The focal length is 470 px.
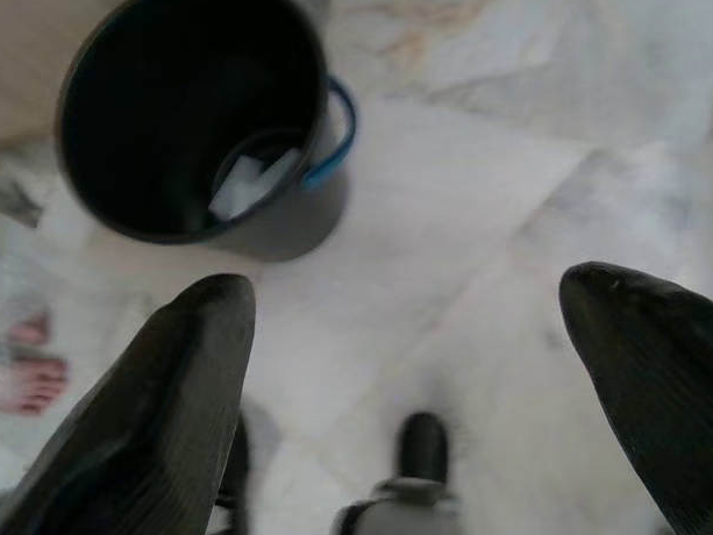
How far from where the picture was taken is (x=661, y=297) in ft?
0.238

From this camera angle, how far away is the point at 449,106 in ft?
2.271

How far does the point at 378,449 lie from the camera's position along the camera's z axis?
0.663 meters

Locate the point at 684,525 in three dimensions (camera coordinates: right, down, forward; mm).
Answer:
(47, 37, 68)

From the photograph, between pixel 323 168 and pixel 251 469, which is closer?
pixel 323 168

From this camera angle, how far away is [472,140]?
2.241 feet

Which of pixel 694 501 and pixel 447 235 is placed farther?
pixel 447 235

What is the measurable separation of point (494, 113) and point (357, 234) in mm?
267

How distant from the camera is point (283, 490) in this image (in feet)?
2.222

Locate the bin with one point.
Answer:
(276, 225)

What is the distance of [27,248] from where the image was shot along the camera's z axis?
2.652 ft

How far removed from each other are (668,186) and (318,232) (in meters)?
0.484

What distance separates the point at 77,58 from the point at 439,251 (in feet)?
1.595

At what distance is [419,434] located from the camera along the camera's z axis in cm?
62.1

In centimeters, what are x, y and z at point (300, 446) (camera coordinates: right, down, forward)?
(-8.0, 25.5, 67.8)

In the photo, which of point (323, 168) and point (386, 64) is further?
point (386, 64)

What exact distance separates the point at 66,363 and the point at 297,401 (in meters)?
0.391

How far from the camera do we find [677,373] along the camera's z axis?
0.066 metres
